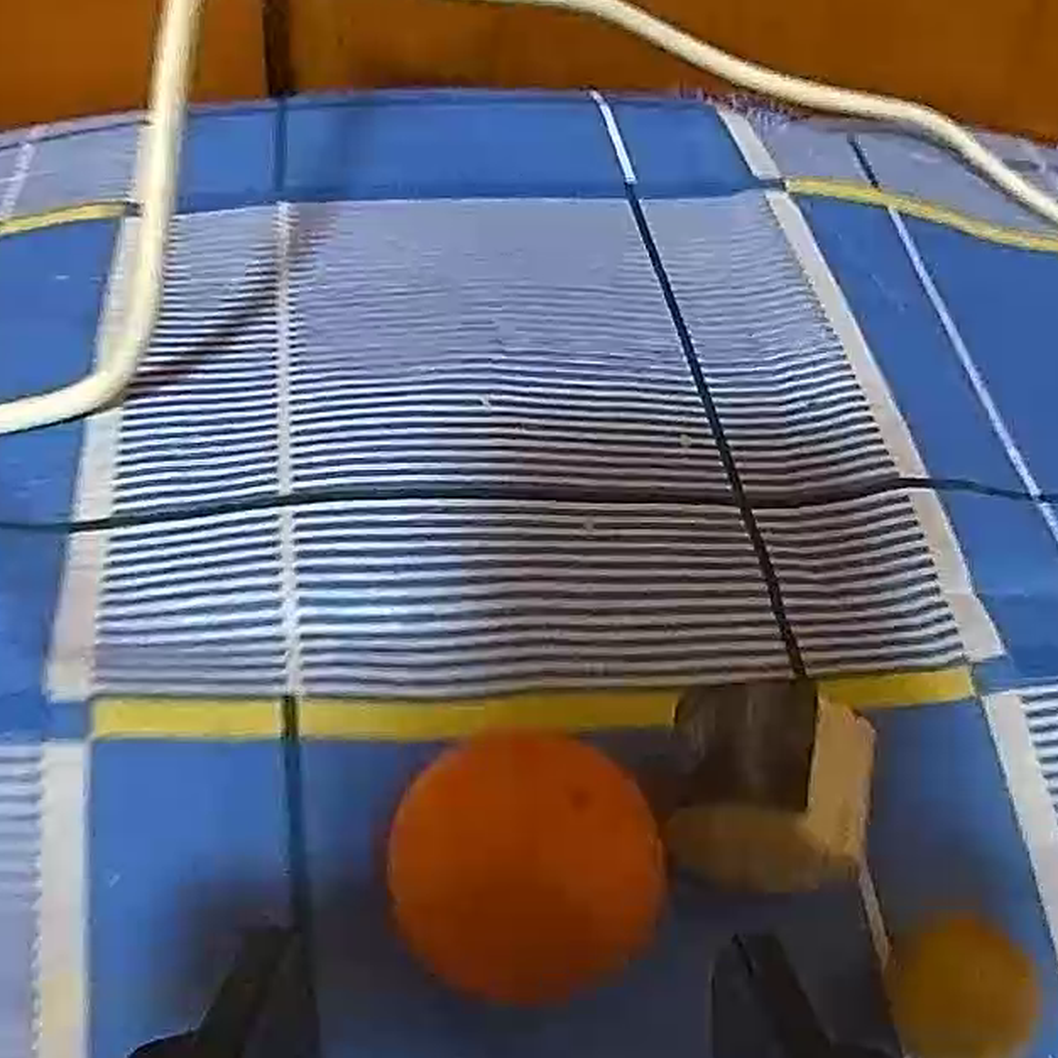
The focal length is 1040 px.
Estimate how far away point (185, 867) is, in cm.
15.3
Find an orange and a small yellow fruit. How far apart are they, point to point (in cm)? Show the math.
Orange: at (519, 854), depth ~ 13.2 cm
Small yellow fruit: at (960, 982), depth ~ 14.1 cm
Gap across the image ~ 7.1 cm
Depth gap = 14.1 - 13.2 = 0.9 cm
Straight-line distance = sqrt(gap across the image**2 + depth gap**2) = sqrt(7.1**2 + 0.9**2) = 7.2 cm
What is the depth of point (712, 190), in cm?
26.1
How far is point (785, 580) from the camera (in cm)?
20.0
